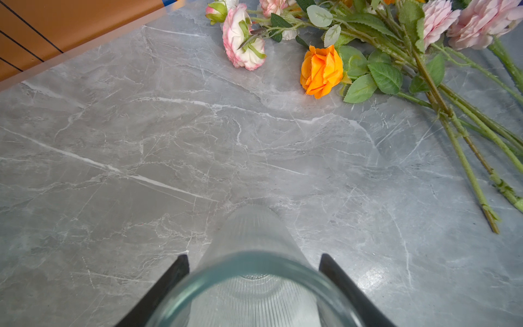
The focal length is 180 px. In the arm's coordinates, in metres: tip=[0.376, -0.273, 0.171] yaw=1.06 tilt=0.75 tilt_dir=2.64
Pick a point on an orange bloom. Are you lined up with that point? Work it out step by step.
Orange bloom: pixel (322, 71)
Where the gripper would land, going straight down: (253, 236)
Error right in the image ≈ 0.093 m
Error up in the image ≈ 0.201 m
Image right, in the arm's axes = (cos(yaw), sin(yaw)) = (cos(1.06), sin(1.06)) = (0.489, 0.872)
Image up, in the arm's axes = (-sin(yaw), cos(yaw)) = (-0.872, 0.489)
Move = error right * image right + error up * image up = 0.093 * (0.489, 0.872) + 0.201 * (-0.872, 0.489) = (-0.130, 0.179) m
New position = tip + move = (0.376, -0.273) + (-0.130, 0.179) = (0.246, -0.094) m
Length of the move = sqrt((-0.130)^2 + 0.179^2) = 0.221 m
Lined up (within 0.02 m)? 0.221 >= 0.02, so no
